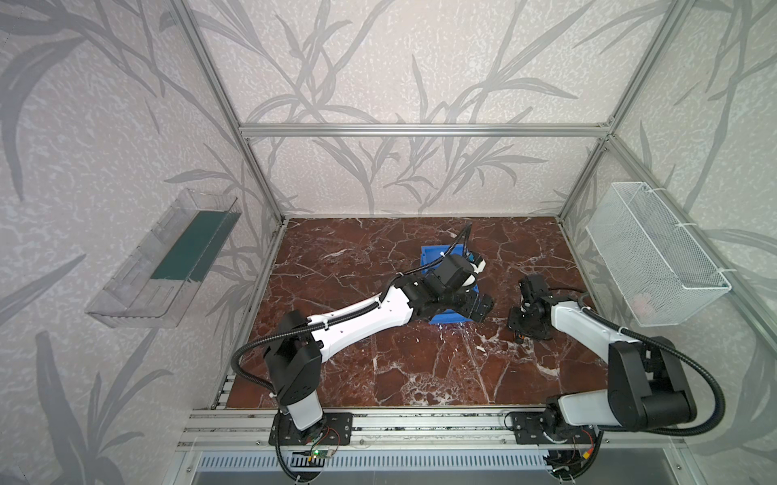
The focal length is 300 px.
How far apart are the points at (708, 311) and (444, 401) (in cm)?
65.7
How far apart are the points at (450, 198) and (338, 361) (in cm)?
74.2
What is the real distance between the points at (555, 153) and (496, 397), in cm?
83.4
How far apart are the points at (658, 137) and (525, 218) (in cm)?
50.8
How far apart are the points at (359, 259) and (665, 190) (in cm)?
93.9
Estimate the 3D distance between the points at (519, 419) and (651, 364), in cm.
39.5
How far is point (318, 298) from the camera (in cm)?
100.4
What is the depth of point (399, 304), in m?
0.53
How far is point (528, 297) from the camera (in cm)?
75.9
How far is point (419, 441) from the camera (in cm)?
74.1
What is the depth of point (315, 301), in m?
0.99
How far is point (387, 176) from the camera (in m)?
1.13
